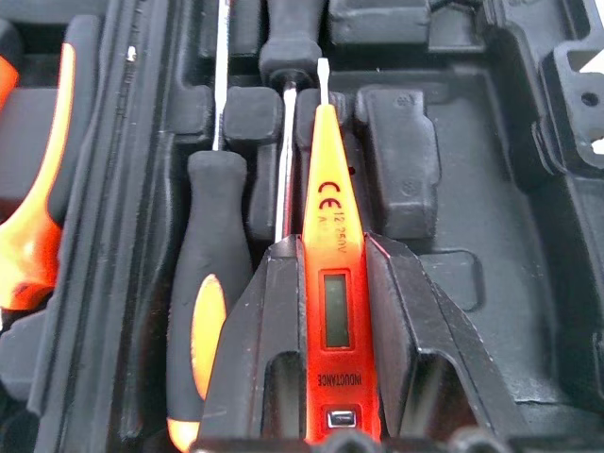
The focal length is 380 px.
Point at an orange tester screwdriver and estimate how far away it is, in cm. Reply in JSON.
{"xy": [343, 400], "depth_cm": 8.4}
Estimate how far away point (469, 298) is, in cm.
11.4
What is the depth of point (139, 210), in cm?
10.0
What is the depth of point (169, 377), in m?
0.092
